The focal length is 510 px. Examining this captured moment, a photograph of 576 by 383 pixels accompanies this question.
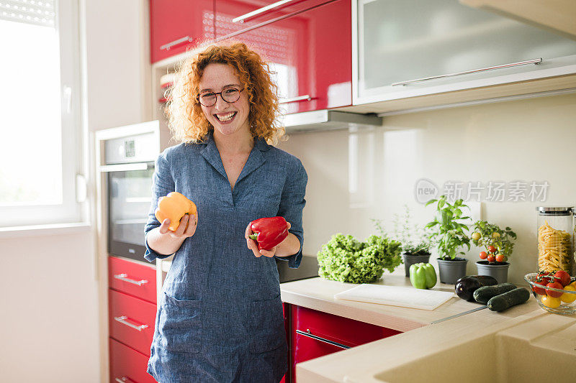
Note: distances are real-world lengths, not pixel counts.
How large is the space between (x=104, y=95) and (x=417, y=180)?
181cm

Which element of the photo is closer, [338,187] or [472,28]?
[472,28]

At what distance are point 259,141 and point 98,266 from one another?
162cm

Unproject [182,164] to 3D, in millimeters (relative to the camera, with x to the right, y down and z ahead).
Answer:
(-299, -78, 1437)

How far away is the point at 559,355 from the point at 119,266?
2.11 m

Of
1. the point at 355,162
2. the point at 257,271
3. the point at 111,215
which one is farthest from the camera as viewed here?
the point at 111,215

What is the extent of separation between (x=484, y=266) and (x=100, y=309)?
1.99 meters

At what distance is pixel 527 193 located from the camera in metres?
1.71

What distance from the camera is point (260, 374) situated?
138cm

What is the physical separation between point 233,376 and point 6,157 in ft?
6.46

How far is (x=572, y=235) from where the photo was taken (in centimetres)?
151

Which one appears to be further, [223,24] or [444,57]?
[223,24]

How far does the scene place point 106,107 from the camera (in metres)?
2.82

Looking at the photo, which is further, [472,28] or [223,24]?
[223,24]

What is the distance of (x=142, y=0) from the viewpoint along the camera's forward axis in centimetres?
289

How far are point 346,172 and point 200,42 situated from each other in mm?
928

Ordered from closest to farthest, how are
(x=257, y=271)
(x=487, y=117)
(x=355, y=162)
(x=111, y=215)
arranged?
1. (x=257, y=271)
2. (x=487, y=117)
3. (x=355, y=162)
4. (x=111, y=215)

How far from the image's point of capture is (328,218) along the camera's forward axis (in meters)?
2.35

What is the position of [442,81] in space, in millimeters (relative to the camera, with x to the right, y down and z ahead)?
(466, -332, 1527)

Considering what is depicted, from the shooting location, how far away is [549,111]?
1.66m

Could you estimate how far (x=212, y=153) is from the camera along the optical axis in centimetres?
144

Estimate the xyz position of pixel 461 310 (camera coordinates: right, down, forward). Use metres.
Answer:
(0.48, 0.33, 1.41)

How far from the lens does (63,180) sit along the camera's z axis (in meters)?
2.79
